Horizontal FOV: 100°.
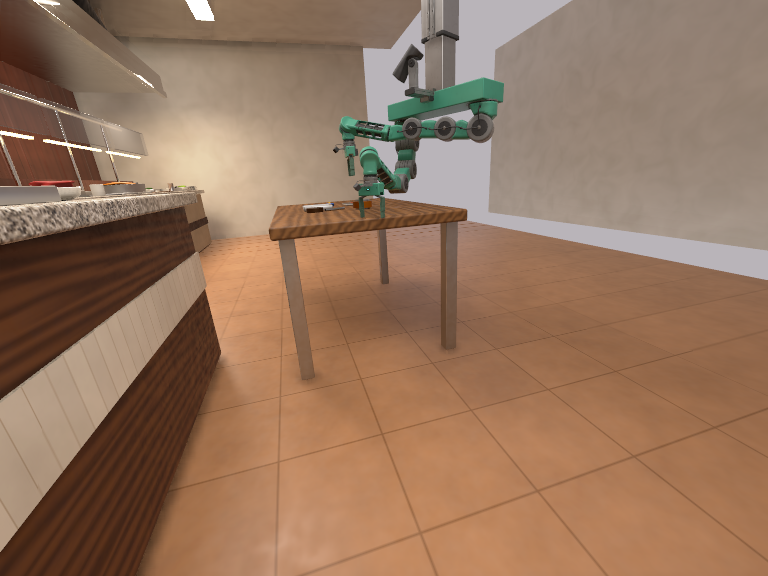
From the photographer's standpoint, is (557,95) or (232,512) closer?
(232,512)

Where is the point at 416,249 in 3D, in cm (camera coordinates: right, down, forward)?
(45.4, -53.8, 448.6)

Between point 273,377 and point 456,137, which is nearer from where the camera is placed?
point 456,137

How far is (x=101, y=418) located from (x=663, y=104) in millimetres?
6025

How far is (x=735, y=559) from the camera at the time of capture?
81.5 cm

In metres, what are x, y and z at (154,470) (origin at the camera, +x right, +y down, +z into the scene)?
(-0.718, 0.571, 1.005)

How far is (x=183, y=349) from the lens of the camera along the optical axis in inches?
54.28

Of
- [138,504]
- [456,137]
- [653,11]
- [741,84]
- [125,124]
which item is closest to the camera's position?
[138,504]

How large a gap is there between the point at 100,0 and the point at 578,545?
23.217 ft

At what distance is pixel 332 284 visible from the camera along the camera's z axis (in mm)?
3197

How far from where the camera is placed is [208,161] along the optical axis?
609.2 cm

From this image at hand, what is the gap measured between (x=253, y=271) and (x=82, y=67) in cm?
320.8

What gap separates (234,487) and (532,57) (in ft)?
25.422

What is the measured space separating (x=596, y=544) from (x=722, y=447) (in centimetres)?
68.6

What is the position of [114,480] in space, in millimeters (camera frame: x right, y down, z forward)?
(-681, 487, 812)

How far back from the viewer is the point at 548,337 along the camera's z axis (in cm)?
193.8

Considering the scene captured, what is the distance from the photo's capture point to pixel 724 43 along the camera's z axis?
3.478 m

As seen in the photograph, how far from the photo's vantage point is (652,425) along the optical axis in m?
1.245

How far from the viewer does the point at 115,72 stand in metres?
4.096

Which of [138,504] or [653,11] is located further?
[653,11]

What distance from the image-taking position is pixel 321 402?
1.495 metres

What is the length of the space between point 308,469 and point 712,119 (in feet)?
17.703

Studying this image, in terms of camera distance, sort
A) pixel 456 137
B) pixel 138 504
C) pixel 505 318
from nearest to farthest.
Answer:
pixel 138 504, pixel 456 137, pixel 505 318
